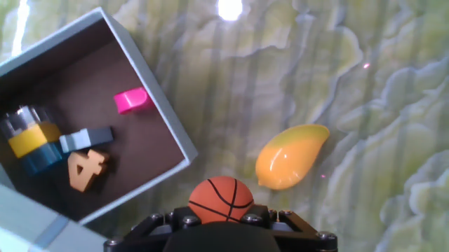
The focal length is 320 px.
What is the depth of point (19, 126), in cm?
29.4
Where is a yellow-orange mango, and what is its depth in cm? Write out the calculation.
Pixel: (289, 157)
Edges: (269, 187), (305, 125)
Size in pixels = sqrt((305 - 269)^2 + (187 - 125)^2) = 72 px
Actual size ≈ 6.9 cm
Depth = focal length * actual size / size in pixels = 320 * 6.9 / 72 = 30.7 cm
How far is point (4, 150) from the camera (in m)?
0.282
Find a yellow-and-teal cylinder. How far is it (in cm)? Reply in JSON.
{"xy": [31, 143], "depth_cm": 29.3}
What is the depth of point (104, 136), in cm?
31.1
